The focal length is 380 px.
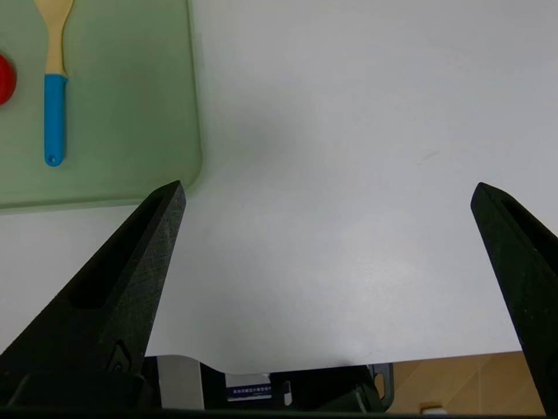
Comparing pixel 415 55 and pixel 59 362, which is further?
pixel 415 55

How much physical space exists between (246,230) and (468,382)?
110.7 cm

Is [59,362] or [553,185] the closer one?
[59,362]

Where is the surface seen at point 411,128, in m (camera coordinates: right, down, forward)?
(0.120, -0.073, 0.337)

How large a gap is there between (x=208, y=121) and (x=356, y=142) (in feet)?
0.439

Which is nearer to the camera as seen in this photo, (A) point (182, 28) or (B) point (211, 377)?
(A) point (182, 28)

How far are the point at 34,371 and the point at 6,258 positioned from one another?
352 millimetres

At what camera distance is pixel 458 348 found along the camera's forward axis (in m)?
0.348

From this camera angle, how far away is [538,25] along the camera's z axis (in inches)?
13.06

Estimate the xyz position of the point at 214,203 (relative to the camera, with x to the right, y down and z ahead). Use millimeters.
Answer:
(-57, -5, 343)

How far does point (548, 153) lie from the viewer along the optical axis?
13.25 inches

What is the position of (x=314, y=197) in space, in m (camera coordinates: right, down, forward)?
(0.032, -0.011, 0.341)

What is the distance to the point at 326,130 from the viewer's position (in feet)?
1.109

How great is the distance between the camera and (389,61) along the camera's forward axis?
0.335 metres

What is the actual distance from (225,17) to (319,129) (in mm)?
129

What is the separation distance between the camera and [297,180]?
341 millimetres

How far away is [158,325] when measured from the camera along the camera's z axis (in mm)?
351

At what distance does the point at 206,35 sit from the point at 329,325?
0.933 feet

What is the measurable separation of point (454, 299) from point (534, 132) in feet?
0.559

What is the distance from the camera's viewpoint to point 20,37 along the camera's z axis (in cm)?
33.4

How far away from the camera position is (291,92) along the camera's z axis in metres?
0.337
